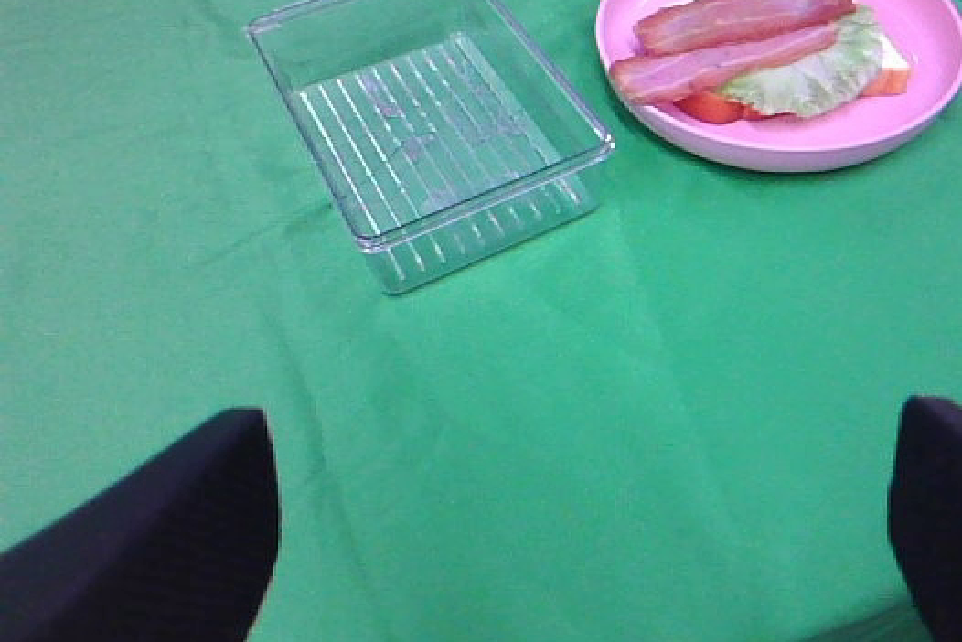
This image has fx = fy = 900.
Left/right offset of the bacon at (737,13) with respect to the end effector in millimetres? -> 97 mm to the right
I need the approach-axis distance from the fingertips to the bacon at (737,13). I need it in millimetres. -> 433 mm
